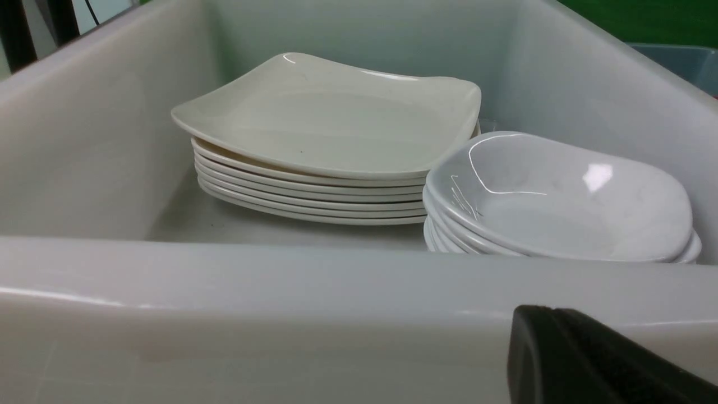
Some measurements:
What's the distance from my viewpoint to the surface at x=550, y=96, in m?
0.473 meters
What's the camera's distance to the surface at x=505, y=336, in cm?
13.9 centimeters
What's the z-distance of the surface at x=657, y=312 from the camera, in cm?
14.2 centimeters
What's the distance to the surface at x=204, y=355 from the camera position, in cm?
14.8 centimeters
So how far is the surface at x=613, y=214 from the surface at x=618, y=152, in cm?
8.6 centimeters
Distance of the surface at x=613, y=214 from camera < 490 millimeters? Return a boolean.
true
